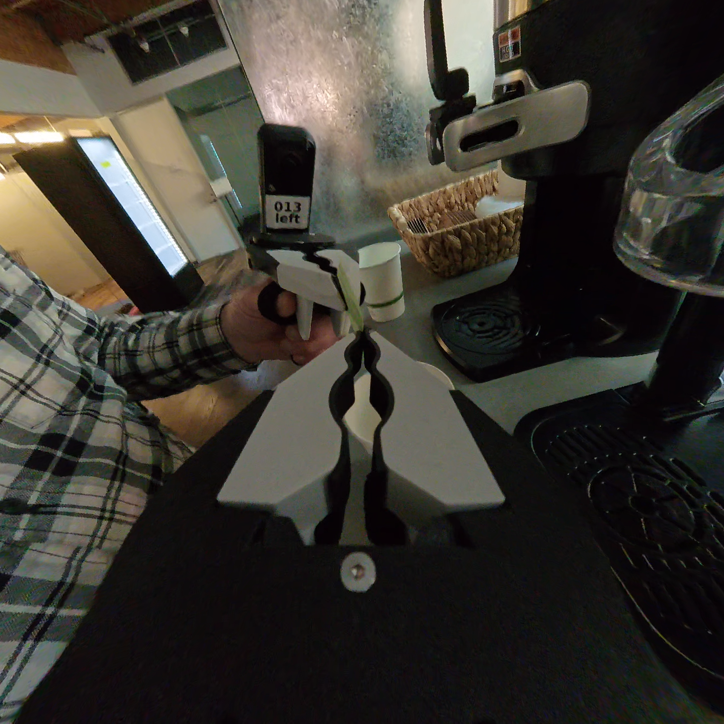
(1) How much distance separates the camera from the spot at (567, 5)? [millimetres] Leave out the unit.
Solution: 208
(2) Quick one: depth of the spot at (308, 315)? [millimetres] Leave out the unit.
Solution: 216
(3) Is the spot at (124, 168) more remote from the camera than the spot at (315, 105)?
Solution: yes
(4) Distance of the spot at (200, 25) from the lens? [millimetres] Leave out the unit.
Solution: 4250
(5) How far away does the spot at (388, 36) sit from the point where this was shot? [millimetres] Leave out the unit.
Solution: 626
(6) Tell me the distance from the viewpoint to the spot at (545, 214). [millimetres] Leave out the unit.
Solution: 406
